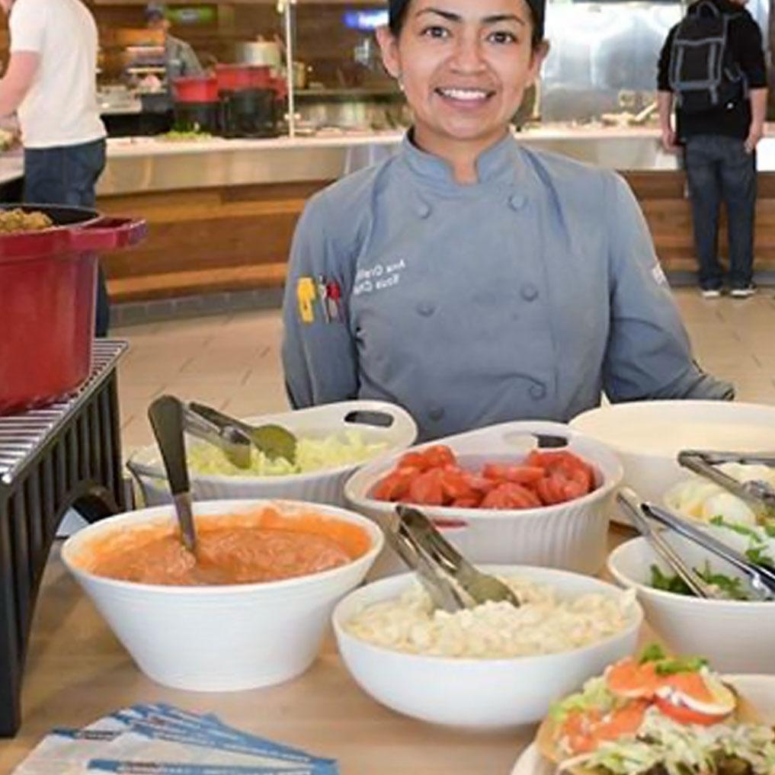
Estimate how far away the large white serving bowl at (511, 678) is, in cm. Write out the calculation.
Edges: (336, 649), (642, 626)
True span parallel to the image plane ~ 24.3 cm
Span in the image = sqrt((642 - 336)**2 + (649 - 626)**2) = 307 px
Focal length ~ 1490 px
Depth = focal length * true span / span in the image = 1490 * 24.3 / 307 = 117.9 cm
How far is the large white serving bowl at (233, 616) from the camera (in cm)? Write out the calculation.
Edges: (61, 549), (383, 547)
True span parallel to the image plane ~ 28.3 cm
Span in the image = sqrt((383 - 61)**2 + (549 - 547)**2) = 322 px
Depth = focal length * true span / span in the image = 1490 * 28.3 / 322 = 131.0 cm
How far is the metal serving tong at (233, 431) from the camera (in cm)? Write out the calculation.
Edges: (184, 425), (295, 457)
True span parallel to the image plane ~ 13.0 cm
Span in the image = sqrt((295 - 184)**2 + (457 - 425)**2) = 116 px
Depth = focal length * true span / span in the image = 1490 * 13.0 / 116 = 167.0 cm
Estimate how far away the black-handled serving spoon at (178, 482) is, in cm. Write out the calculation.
Edges: (172, 395), (186, 550)
True span parallel to the image plane ~ 15.2 cm
Span in the image = sqrt((186 - 172)**2 + (550 - 395)**2) = 156 px
Depth = focal length * true span / span in the image = 1490 * 15.2 / 156 = 145.2 cm
